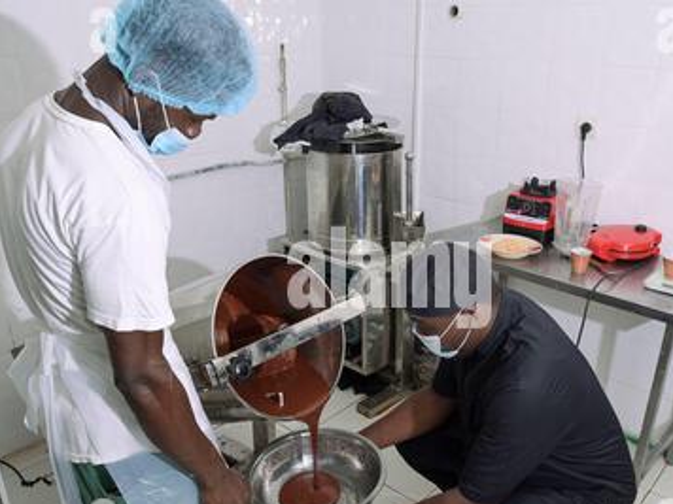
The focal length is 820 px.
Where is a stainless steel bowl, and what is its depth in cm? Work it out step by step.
Location: (331, 461)
Edge pixels: (252, 487), (384, 467)
Span in pixels = √((384 − 252)² + (487 − 467)²) = 134 px
True span ≈ 33.5 cm
Distance from the camera = focal length × true span / span in pixels = 820 × 33.5 / 134 = 205.0 cm
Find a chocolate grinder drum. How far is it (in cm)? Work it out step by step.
Location: (267, 329)
Edge pixels: (172, 335), (343, 342)
Span in pixels = √((343 − 172)² + (342 − 335)²) = 171 px
True span ≈ 41.9 cm
Distance from the camera = focal length × true span / span in pixels = 820 × 41.9 / 171 = 200.9 cm
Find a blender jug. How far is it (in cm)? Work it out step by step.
Location: (575, 214)
Edge pixels: (566, 255), (583, 180)
Span in pixels = √((583 − 566)² + (255 − 180)²) = 77 px
True span ≈ 24.1 cm
Distance from the camera = focal length × true span / span in pixels = 820 × 24.1 / 77 = 256.6 cm
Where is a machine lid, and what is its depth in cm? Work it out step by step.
Location: (360, 144)
Edge pixels: (312, 148), (401, 142)
Span in pixels = √((401 − 312)² + (148 − 142)²) = 89 px
True span ≈ 28.6 cm
Distance from the camera = focal length × true span / span in pixels = 820 × 28.6 / 89 = 263.5 cm
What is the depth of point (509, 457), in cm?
176.5
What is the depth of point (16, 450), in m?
2.548
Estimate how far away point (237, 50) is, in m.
1.562
